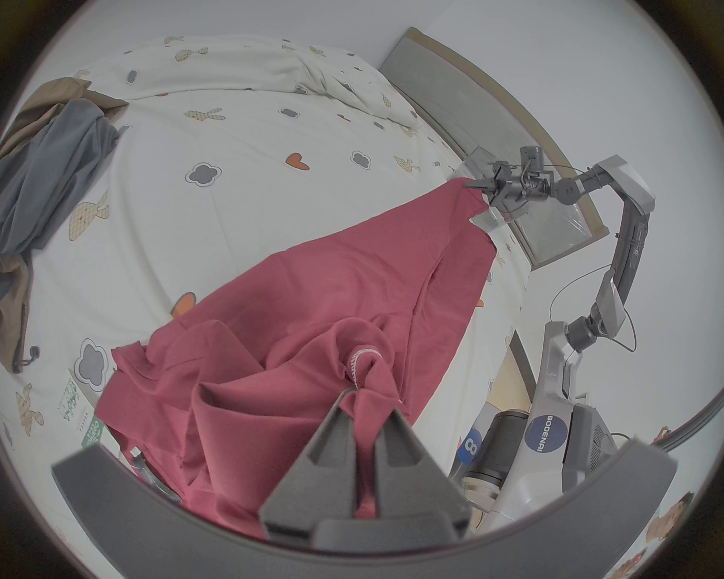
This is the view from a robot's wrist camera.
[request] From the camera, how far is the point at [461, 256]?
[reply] About 34.8 centimeters.
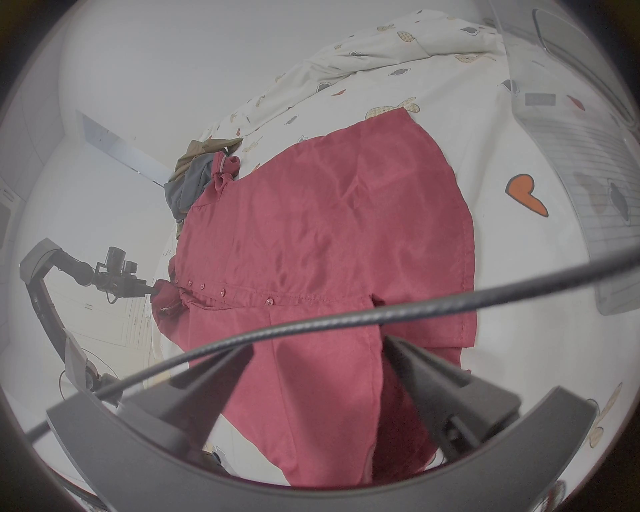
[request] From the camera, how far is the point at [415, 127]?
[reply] About 13.9 centimeters.
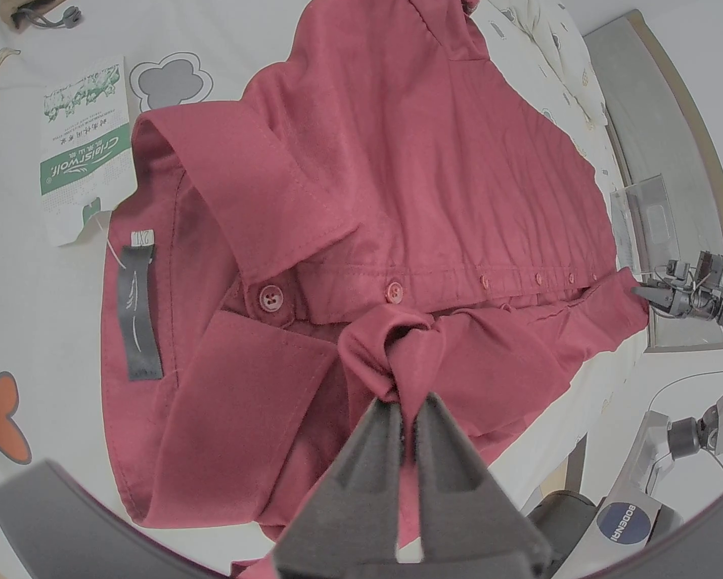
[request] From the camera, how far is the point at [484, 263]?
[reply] About 18.4 centimeters.
